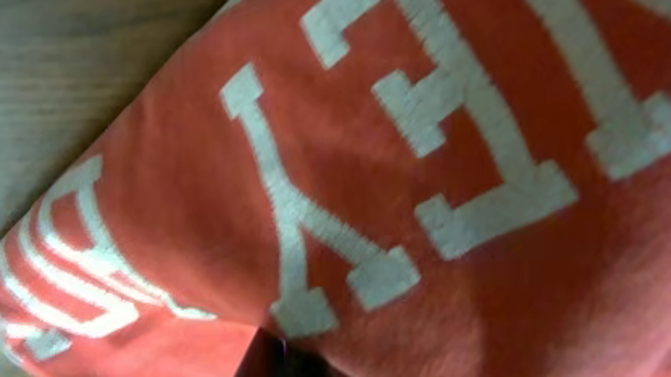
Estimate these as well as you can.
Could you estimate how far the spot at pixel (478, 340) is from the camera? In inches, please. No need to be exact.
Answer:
3 in or so.
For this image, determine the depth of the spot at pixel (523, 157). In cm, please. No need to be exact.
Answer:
Depth: 7 cm.
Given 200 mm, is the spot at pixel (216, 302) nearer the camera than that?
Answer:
yep
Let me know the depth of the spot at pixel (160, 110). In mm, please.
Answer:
I'd estimate 90 mm.
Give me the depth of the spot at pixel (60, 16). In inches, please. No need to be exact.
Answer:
It's about 4 in away.
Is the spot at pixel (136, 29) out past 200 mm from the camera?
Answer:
nope
